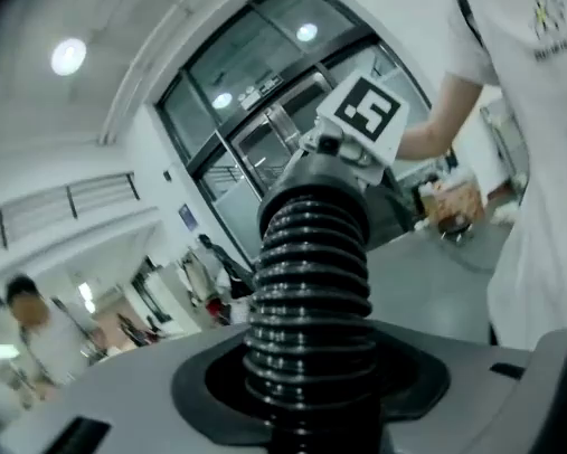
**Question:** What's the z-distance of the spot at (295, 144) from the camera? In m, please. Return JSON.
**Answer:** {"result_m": 2.244}

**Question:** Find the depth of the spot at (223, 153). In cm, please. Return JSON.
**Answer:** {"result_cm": 278.6}

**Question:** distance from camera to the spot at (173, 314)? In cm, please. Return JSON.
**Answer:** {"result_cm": 346.8}

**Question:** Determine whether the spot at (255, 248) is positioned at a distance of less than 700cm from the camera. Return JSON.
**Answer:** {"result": true}

